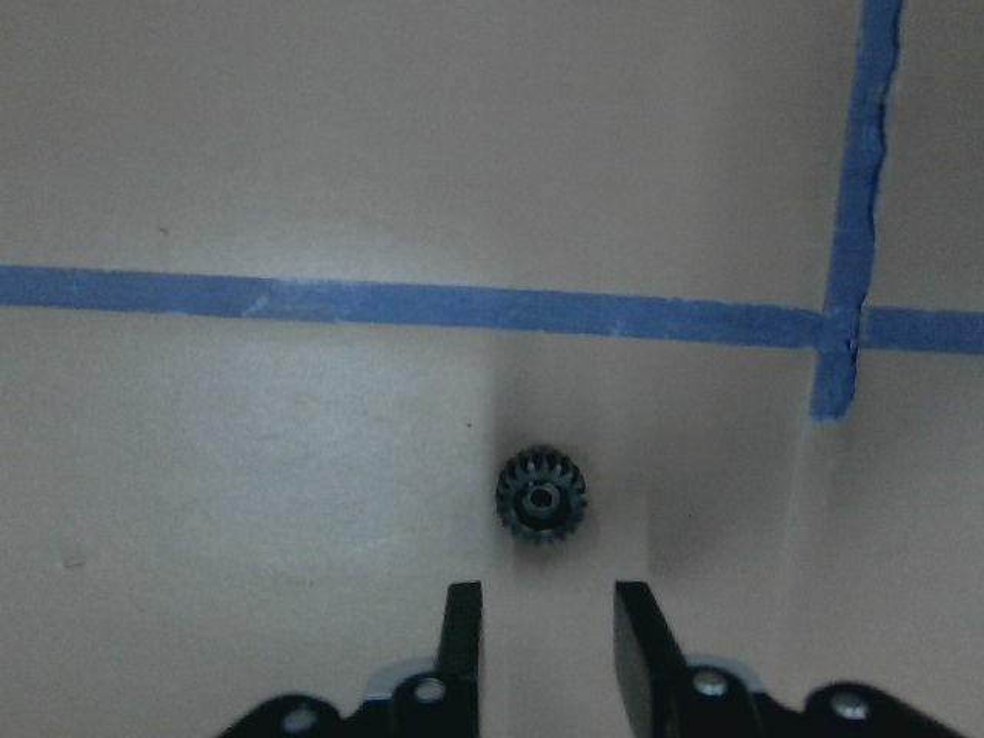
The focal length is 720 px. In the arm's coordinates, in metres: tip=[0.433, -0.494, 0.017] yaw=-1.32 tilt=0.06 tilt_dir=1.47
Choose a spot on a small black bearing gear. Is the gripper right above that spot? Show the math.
Small black bearing gear: at (538, 492)
Where the gripper would land: (546, 584)
Gap right in the picture ≈ -0.002 m
Gap up in the picture ≈ 0.026 m
Picture right, in the arm's axes = (cos(yaw), sin(yaw)) = (cos(-1.32), sin(-1.32)) = (0.248, -0.969)
Picture up, in the arm's axes = (-sin(yaw), cos(yaw)) = (0.969, 0.248)
Move = gap right × picture right + gap up × picture up = -0.002 × (0.248, -0.969) + 0.026 × (0.969, 0.248) = (0.025, 0.008) m
Target = tip + move = (0.433, -0.494) + (0.025, 0.008) = (0.458, -0.486) m
Length of the move = √(0.025² + 0.008²) = 0.026 m
Lined up (within 0.02 m)? 0.026 ≥ 0.02, so no
